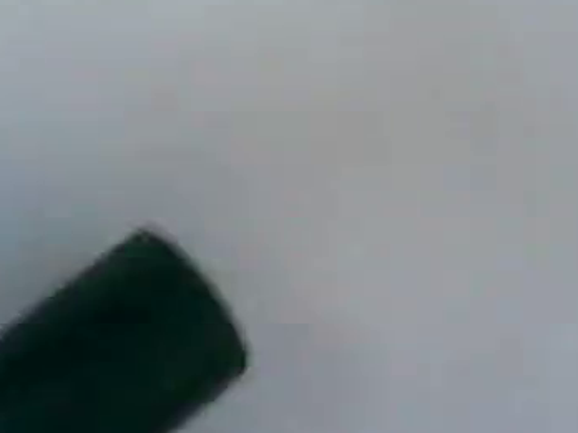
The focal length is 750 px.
### What's nearer the camera in this picture, pixel 530,180 or pixel 253,389?
pixel 530,180

### How far is pixel 465,93 from me, looking through this camera (centimetres)?
18.5 cm

### depth from camera for pixel 519,111
Give it in centimetres.
18.2 cm

### Checking: how far is pixel 540,173 from my camera right now (centimetres)?
18.4 cm

### Determine whether pixel 439,432 is positioned at a distance of less than 8 cm from the camera. (yes/no)
no

### Would you say pixel 512,17 sits under 45 cm away from the camera? (yes/no)
yes

